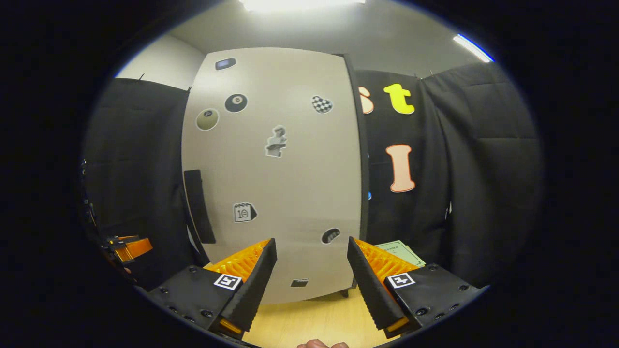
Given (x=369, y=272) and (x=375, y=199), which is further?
(x=375, y=199)

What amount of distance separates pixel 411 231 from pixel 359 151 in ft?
2.724

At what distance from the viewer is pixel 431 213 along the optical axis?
0.701 metres

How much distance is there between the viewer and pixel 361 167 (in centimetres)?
30.7

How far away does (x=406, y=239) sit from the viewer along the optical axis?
2.518 ft

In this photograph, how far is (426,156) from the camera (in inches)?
29.12

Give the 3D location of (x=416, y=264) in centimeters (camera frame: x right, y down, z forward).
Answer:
(42.7, 39.5, 41.7)

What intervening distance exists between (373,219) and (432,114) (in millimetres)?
885

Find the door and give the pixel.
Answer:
(271, 168)

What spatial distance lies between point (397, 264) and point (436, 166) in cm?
94.0

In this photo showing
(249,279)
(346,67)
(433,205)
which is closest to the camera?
(249,279)

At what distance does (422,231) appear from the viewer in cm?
72.6

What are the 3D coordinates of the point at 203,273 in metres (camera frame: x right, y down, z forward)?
(-0.061, 0.062, 0.055)

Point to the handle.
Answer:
(199, 207)

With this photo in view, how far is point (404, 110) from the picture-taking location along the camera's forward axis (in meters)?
0.778

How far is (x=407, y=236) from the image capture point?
76.7 centimetres

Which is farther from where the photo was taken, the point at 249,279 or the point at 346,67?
the point at 346,67

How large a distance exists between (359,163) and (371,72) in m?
1.004

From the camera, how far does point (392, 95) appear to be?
2.586 ft
